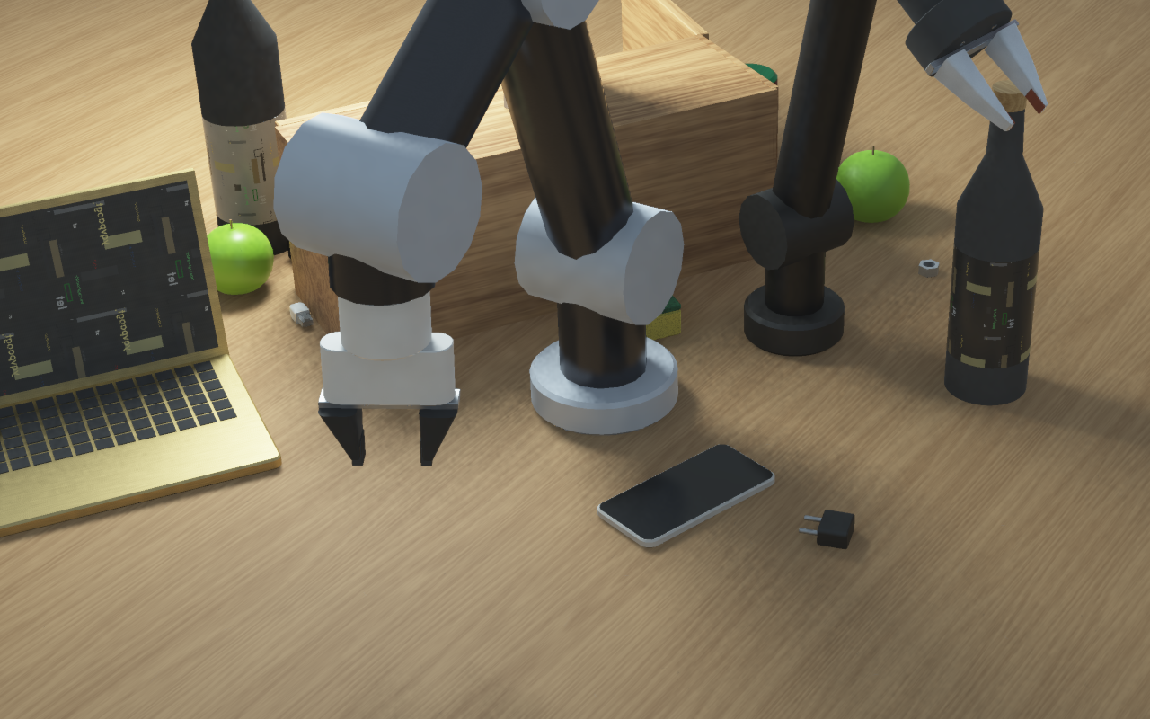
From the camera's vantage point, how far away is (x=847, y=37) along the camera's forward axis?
1.702m

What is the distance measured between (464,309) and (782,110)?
0.635m

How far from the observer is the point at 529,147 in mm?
1638

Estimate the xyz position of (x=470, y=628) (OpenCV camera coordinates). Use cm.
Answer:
(-8.3, 21.4, 155.9)

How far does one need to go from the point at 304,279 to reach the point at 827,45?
1.984 feet

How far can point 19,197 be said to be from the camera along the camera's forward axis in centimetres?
226.6

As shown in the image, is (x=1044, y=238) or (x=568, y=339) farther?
(x=1044, y=238)

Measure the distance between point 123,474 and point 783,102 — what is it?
1031mm

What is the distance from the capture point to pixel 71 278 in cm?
184.4

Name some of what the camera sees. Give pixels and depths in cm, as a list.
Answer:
- laptop (115, 356): 187.9 cm
- plug (301, 315): 198.0 cm

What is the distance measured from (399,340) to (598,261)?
0.938ft

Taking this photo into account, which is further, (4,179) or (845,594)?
(4,179)

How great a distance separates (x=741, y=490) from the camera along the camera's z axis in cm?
169.5

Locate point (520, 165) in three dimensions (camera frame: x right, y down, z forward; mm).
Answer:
(-52, -187, 1893)

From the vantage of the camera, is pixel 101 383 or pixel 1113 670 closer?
pixel 1113 670

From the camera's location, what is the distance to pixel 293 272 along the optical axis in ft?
6.667

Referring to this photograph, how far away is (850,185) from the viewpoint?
209.4 cm

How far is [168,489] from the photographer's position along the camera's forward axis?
172.9 centimetres
